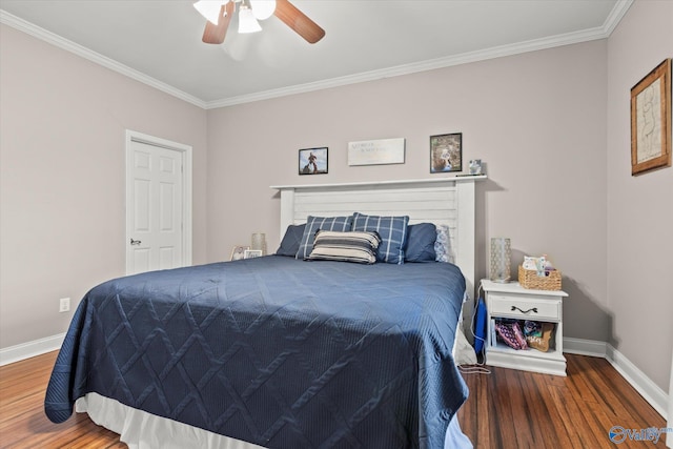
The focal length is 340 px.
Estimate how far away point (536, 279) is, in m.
2.48
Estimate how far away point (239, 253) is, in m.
3.88
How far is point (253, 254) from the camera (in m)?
3.68
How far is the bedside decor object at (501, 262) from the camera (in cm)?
274.0
